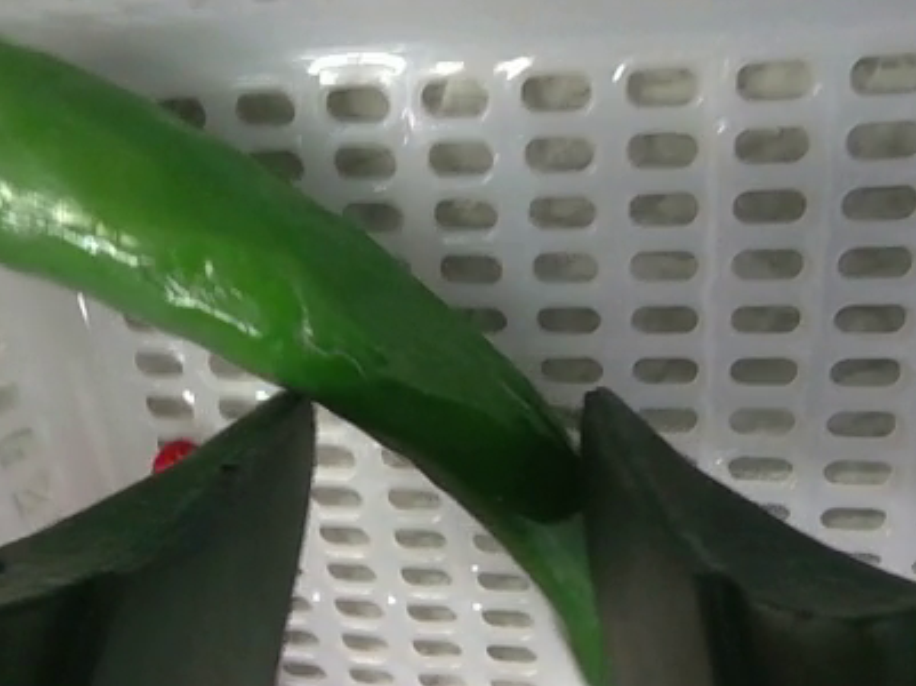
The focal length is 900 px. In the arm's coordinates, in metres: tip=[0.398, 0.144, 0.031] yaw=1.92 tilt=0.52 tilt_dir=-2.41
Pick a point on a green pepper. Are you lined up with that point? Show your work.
Green pepper: pixel (181, 266)
Where the gripper would land: (442, 406)
Gap right in the picture ≈ -0.030 m
Gap up in the picture ≈ 0.032 m
Picture right, in the arm's axes = (cos(yaw), sin(yaw)) = (cos(1.92), sin(1.92)) = (-0.342, 0.940)
Picture up, in the arm's axes = (-sin(yaw), cos(yaw)) = (-0.940, -0.342)
Move = gap right * picture right + gap up * picture up = -0.030 * (-0.342, 0.940) + 0.032 * (-0.940, -0.342) = (-0.020, -0.039) m
New position = tip + move = (0.398, 0.144) + (-0.020, -0.039) = (0.378, 0.105) m
Distance to move = sqrt((-0.020)^2 + (-0.039)^2) = 0.044 m
Lined up (within 0.02 m)? 0.044 >= 0.02, so no
